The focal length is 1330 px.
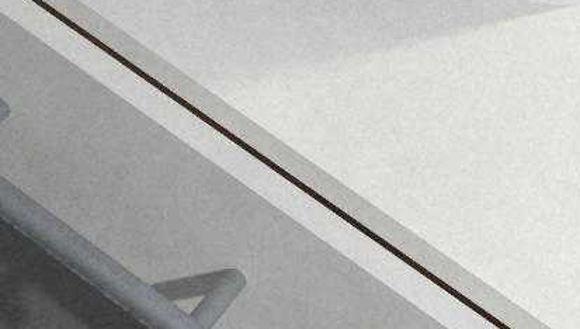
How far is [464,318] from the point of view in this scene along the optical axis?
404mm

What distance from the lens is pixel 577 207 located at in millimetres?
435

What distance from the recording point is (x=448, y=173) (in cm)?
42.4

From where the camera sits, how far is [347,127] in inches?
16.58

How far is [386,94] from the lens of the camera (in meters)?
0.437

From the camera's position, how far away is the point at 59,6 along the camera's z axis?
421mm
